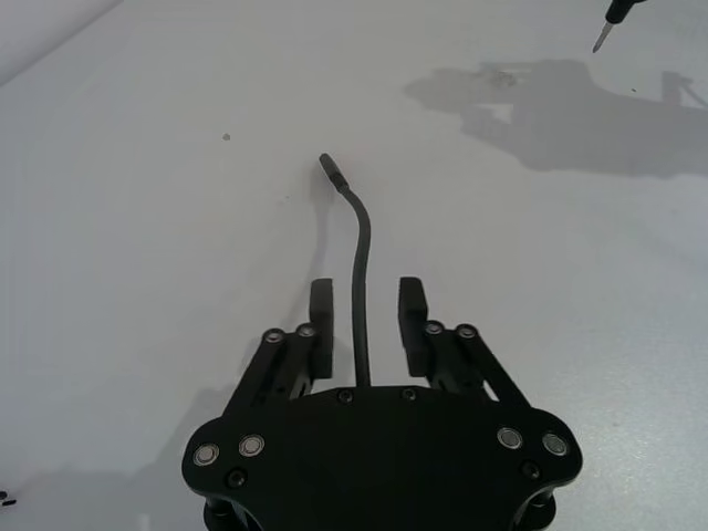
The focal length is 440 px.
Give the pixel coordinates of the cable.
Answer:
(363,239)

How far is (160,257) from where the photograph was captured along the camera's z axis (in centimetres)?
30.4

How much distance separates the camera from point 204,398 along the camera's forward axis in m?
0.260

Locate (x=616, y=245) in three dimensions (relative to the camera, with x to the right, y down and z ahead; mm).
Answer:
(174, -9, 288)

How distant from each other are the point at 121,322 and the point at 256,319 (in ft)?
0.290

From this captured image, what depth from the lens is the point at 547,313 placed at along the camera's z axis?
0.270 m

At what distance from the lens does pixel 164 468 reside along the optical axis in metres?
0.243

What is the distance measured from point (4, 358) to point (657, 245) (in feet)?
1.403

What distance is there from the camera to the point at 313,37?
1.339 ft

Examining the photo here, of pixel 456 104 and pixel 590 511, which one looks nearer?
pixel 590 511

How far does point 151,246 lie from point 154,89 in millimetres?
162

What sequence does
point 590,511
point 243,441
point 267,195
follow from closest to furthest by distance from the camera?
point 243,441 → point 590,511 → point 267,195

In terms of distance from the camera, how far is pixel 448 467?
3.80 inches

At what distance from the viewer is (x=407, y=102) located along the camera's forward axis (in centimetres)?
36.2

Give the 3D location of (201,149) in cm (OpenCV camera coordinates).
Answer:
(-12.4, -8.8, 34.9)

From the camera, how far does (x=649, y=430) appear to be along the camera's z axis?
23.6 centimetres

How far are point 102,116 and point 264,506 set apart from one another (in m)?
0.380

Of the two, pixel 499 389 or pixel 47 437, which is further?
pixel 47 437

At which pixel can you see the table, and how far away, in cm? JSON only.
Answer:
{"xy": [133, 220], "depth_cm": 31.7}
